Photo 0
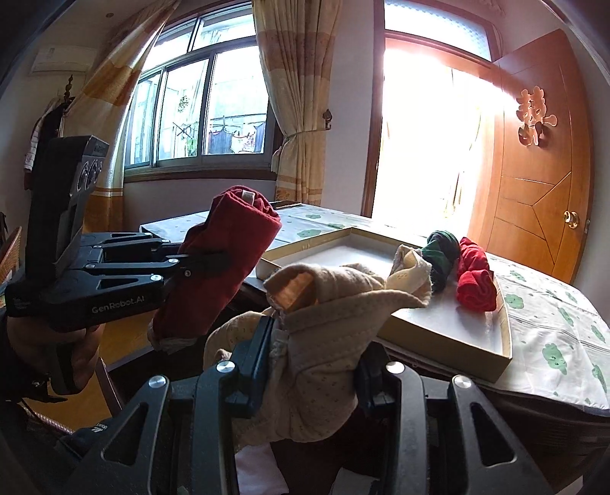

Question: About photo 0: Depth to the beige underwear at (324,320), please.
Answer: 0.09 m

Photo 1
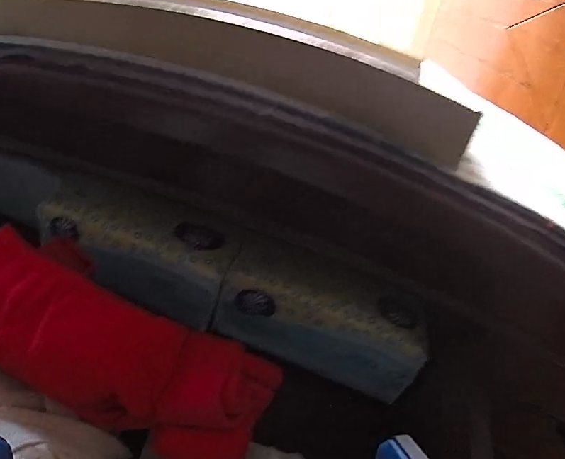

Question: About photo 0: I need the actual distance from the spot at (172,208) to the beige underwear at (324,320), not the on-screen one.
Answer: 1.80 m

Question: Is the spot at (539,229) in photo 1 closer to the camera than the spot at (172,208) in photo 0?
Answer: yes

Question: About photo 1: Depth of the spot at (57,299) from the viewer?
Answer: 0.15 m

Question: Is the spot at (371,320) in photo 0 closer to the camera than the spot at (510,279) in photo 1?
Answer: yes

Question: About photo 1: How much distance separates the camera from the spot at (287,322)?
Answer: 0.24 m

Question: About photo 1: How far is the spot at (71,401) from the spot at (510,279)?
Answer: 0.19 m

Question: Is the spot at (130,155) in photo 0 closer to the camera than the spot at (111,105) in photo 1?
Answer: no

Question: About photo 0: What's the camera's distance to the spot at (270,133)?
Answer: 1.24 m

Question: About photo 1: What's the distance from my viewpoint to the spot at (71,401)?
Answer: 0.14 m

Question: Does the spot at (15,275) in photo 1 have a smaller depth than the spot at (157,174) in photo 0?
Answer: yes

